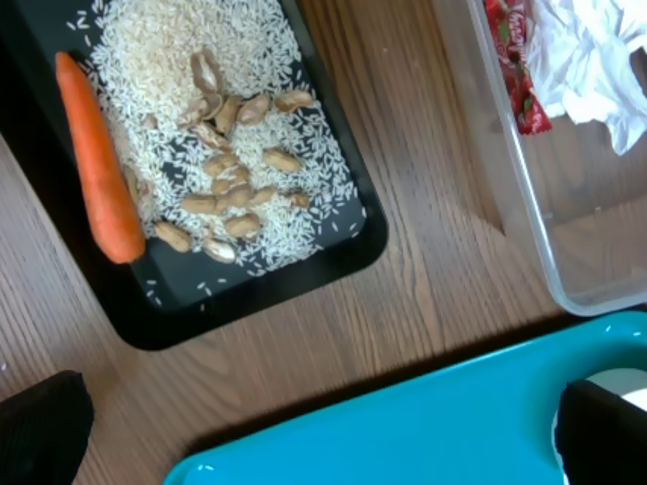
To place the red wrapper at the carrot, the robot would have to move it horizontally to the left in the image.
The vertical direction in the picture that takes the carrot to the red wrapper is up.
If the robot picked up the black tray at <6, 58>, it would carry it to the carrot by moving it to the right in the frame.
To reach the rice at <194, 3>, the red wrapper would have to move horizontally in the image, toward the left.
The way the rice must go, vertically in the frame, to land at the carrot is down.
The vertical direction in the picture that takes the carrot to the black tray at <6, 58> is up.
